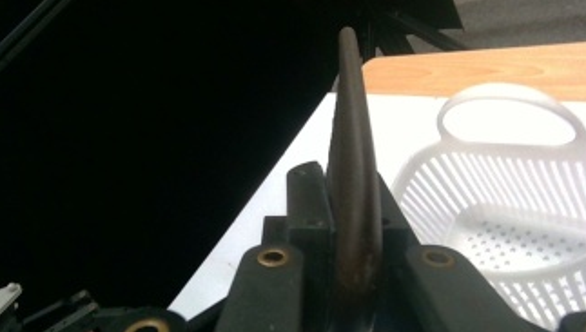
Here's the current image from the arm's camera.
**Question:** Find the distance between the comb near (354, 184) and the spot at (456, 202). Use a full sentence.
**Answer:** The spot at (456, 202) lies at a distance from the comb near (354, 184) of about 28.3 centimeters.

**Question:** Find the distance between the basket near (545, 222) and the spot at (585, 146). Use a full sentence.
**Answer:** The spot at (585, 146) lies at a distance from the basket near (545, 222) of about 9.9 centimeters.

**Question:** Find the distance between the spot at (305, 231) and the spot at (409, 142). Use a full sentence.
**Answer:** The spot at (409, 142) lies at a distance from the spot at (305, 231) of about 39.4 centimeters.

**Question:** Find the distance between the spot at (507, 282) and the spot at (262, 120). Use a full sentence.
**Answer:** The spot at (262, 120) lies at a distance from the spot at (507, 282) of about 120.4 centimeters.

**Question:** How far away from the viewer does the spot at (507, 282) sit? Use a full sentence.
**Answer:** The camera sees the spot at (507, 282) at a depth of 21.0 centimeters.

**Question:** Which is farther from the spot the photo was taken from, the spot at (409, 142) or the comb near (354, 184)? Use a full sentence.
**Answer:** Of the spot at (409, 142) and the comb near (354, 184), the camera is farther from the spot at (409, 142).

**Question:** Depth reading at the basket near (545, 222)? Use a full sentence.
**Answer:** The range from the camera to the basket near (545, 222) is 29.6 centimeters.

